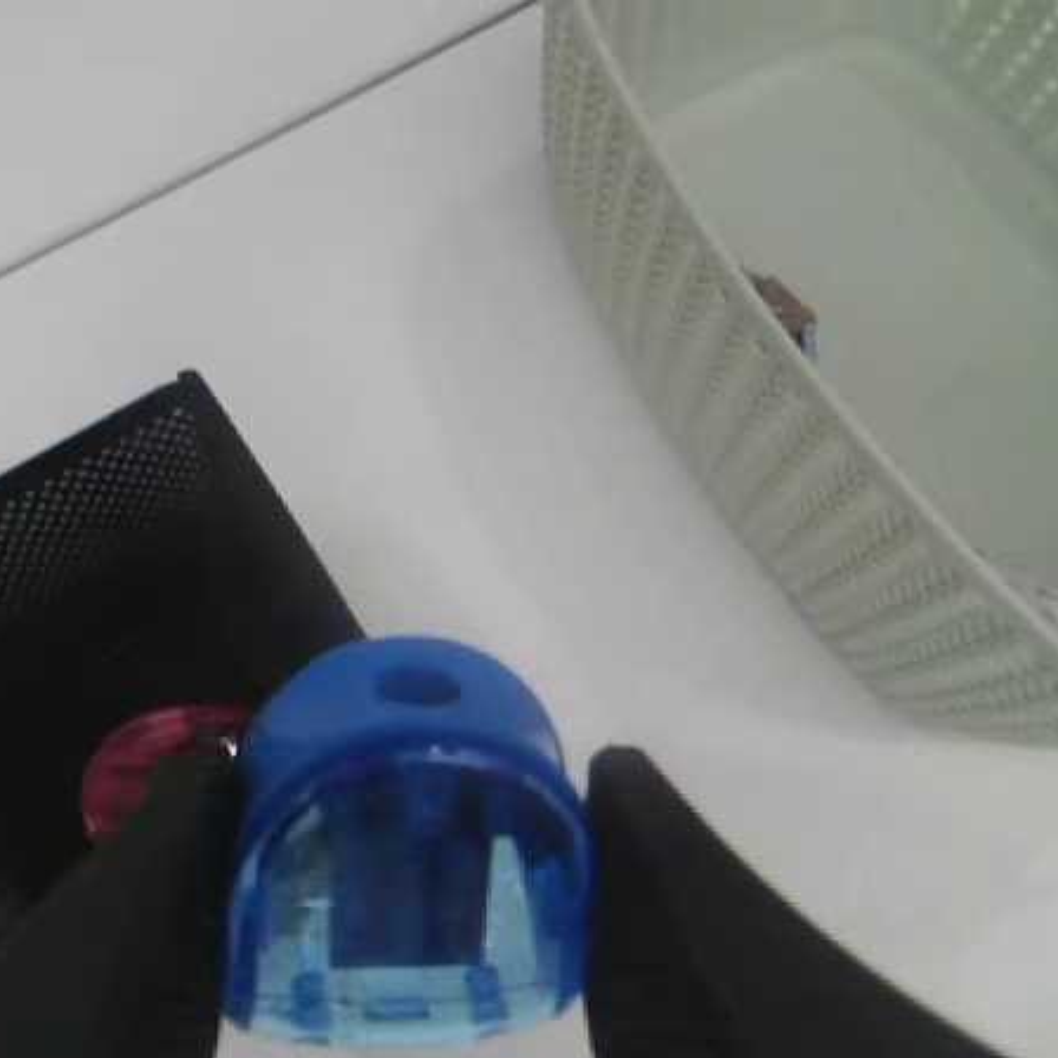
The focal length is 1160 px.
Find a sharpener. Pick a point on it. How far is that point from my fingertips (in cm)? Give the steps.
Where the fingertips would meet: at (407, 835), depth ≈ 12.0 cm
Sharpener: at (407, 853), depth ≈ 10.1 cm
Ahead = object depth - fingertip depth = 10.1 - 12.0 = -1.9 cm
Right of the fingertips ≈ 0.0 cm
Down from the fingertips ≈ -0.4 cm
Total distance = √(ahead² + right² + down²) = √((-1.9)² + 0.0² + (-0.4)²) = 1.9 cm
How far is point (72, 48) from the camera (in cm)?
31.6
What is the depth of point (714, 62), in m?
0.31
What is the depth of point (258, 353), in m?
0.29
